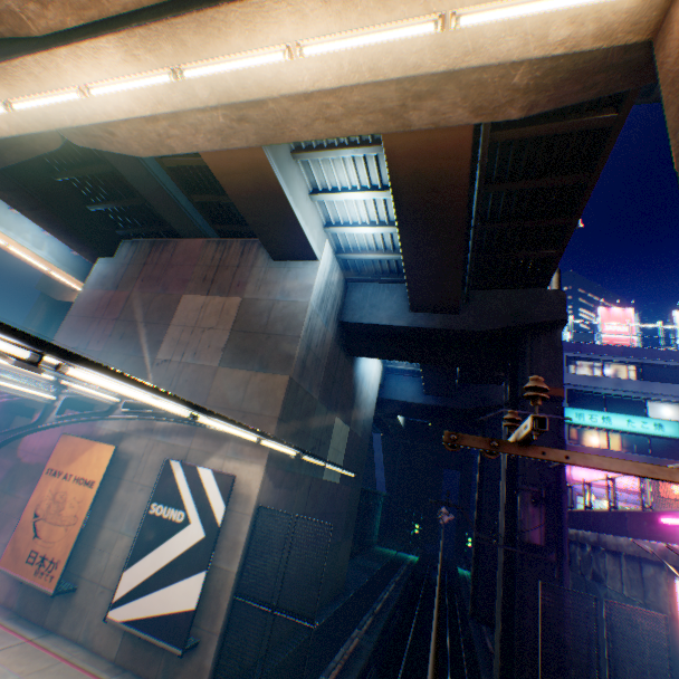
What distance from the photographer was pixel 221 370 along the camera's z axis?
527 inches

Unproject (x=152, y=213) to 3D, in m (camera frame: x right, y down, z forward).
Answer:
(-8.85, -5.95, 16.77)

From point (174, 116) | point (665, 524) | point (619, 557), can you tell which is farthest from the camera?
point (619, 557)

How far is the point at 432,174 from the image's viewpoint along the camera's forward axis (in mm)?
9456

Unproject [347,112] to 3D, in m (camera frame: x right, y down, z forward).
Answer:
(0.18, -4.76, 7.46)

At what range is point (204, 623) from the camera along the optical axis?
1001cm

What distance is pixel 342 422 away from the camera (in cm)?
1913

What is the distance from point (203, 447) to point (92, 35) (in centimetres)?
1097

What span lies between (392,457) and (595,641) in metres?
51.9

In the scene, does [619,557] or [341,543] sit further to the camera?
[341,543]

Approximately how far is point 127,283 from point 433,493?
60.7m

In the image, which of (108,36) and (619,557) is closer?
(108,36)

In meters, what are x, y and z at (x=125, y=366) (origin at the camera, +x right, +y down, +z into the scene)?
(-8.83, 1.13, 14.66)

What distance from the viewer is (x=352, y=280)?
17.5 metres

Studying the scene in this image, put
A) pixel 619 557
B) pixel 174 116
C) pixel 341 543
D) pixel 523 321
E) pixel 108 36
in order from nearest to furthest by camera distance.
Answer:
1. pixel 108 36
2. pixel 174 116
3. pixel 619 557
4. pixel 523 321
5. pixel 341 543

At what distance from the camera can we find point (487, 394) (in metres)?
27.2

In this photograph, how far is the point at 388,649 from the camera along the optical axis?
1835 cm

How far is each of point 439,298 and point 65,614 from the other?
55.3 feet

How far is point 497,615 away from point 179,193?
2196 centimetres

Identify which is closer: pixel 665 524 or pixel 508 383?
pixel 665 524

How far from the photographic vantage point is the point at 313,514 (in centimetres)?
1609

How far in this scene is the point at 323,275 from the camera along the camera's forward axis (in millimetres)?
14710

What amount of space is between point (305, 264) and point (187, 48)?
336 inches
